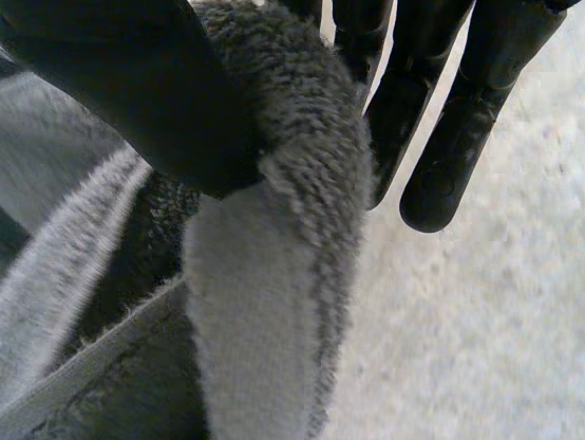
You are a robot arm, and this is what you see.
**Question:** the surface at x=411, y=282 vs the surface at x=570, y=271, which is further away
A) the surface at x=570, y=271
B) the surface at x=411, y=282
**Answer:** B

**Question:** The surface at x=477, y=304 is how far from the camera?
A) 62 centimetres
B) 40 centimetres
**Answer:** A

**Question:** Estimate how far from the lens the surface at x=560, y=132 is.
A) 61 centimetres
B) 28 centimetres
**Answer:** A

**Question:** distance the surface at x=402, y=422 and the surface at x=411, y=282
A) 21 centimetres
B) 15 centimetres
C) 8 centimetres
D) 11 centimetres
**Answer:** A

